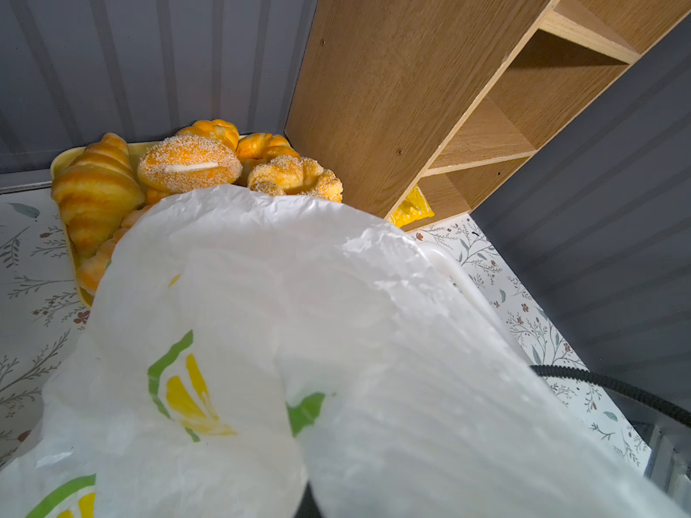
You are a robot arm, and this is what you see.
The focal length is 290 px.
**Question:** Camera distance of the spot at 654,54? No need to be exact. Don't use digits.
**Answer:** forty-one centimetres

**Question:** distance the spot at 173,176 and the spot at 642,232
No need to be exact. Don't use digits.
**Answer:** sixty-nine centimetres

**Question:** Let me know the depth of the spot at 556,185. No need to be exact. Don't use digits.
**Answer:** fifty-four centimetres

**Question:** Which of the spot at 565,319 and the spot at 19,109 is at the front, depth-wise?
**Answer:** the spot at 19,109

